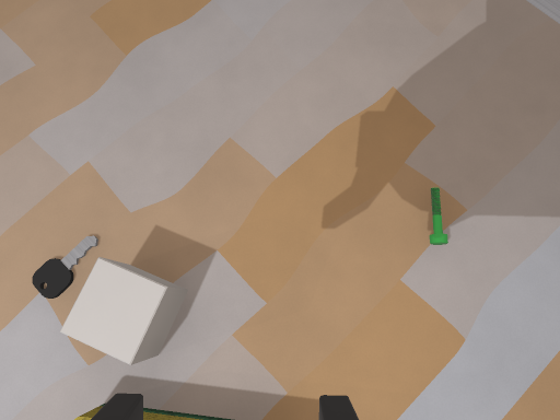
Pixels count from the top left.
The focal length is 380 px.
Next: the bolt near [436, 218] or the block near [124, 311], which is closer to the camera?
block
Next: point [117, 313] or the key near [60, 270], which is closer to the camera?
point [117, 313]
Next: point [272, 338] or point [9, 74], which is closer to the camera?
point [272, 338]
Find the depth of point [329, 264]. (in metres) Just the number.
0.218
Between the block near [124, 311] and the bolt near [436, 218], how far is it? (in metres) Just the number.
0.170
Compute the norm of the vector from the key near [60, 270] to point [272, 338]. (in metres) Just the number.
0.127
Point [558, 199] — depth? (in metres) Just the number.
0.223
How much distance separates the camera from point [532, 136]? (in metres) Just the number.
0.233
